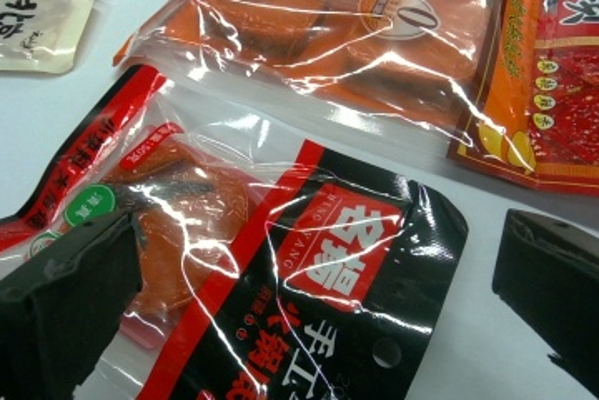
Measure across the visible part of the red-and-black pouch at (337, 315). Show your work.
Actual size ≈ 6.5 cm
Edge pixels: (221, 265), (422, 352)
Size in pixels = √((422 − 221)² + (352 − 265)²) = 219 px
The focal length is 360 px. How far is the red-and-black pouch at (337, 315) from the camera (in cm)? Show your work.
Distance = focal length × actual size ÷ size in pixels = 360 × 6.5 ÷ 219 = 10.7 cm
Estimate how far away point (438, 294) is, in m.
0.11
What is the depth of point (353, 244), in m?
0.12
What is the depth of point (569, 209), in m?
0.14
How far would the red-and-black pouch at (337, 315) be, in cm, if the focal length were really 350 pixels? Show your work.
Distance = focal length × actual size ÷ size in pixels = 350 × 6.5 ÷ 219 = 10.4 cm
